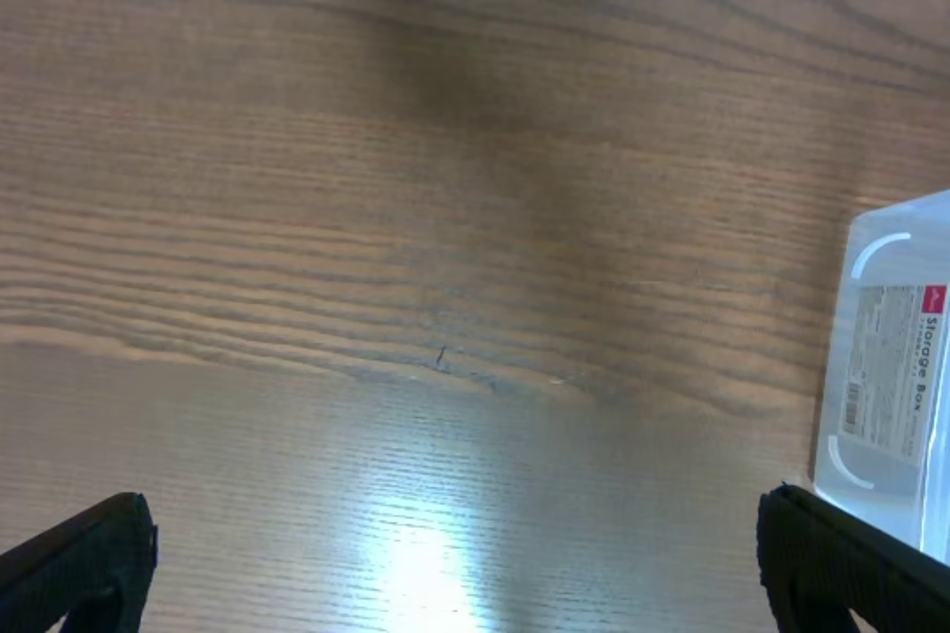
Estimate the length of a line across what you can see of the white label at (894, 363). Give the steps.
Actual size ≈ 7.4 cm
Endpoints: (881, 449), (906, 287)
Size in pixels = √((906 - 881)² + (449 - 287)²) = 164 px
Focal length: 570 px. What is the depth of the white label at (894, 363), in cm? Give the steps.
Depth = focal length × actual size / size in pixels = 570 × 7.4 / 164 = 25.7 cm
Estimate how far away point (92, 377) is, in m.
0.32
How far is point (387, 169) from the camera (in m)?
0.31
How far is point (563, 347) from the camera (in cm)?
32.0
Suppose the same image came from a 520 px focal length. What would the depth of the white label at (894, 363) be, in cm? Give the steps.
Depth = focal length × actual size / size in pixels = 520 × 7.4 / 164 = 23.5 cm
